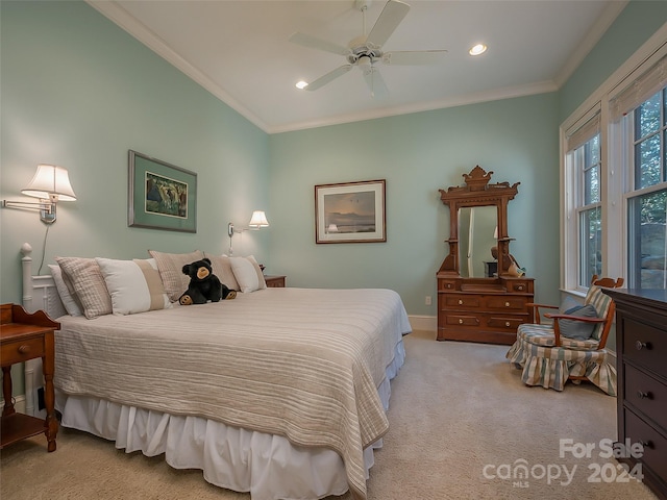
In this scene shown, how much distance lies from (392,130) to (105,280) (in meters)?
3.75

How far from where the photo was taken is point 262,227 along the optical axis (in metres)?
4.59

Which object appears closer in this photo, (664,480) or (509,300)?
(664,480)

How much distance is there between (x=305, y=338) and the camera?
1380mm

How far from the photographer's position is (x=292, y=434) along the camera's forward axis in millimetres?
1218

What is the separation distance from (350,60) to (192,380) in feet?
8.50

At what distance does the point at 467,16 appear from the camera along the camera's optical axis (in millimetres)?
2502

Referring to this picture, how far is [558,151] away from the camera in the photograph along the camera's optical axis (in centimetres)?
361

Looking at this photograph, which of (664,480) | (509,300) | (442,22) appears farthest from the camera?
(509,300)

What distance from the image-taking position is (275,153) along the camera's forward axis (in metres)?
4.78

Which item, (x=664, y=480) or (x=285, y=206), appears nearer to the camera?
(x=664, y=480)

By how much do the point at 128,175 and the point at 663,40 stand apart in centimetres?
399

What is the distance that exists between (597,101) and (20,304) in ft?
15.7

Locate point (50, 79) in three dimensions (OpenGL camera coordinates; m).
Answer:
(-1.95, 1.17, -2.05)

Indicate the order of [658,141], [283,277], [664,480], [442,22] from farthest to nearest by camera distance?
[283,277]
[442,22]
[658,141]
[664,480]

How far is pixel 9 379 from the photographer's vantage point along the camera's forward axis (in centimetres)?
173

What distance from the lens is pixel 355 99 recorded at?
154 inches

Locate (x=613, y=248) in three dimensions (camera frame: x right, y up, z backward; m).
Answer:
(2.40, 0.01, -2.56)

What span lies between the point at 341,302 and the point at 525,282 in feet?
7.66

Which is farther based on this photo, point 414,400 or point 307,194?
point 307,194

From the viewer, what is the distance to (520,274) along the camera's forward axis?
11.5 ft

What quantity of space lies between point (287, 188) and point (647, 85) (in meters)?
3.96

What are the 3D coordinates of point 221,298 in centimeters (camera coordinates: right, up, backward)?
(-99, -43, -264)
